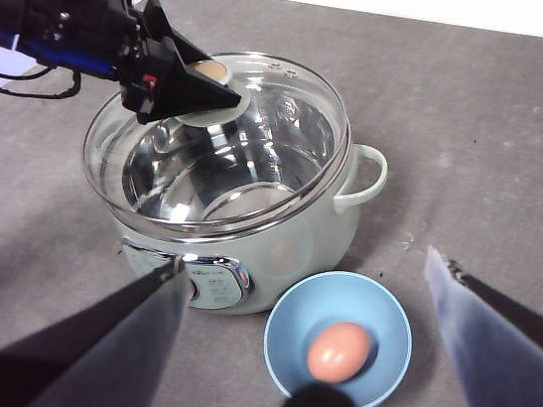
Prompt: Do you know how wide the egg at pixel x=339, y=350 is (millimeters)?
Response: 59 millimeters

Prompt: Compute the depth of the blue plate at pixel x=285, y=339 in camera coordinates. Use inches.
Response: 15.6 inches

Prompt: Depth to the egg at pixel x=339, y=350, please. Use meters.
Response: 0.375 meters

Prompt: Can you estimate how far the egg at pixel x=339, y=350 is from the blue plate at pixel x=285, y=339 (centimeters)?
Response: 5.1 centimeters

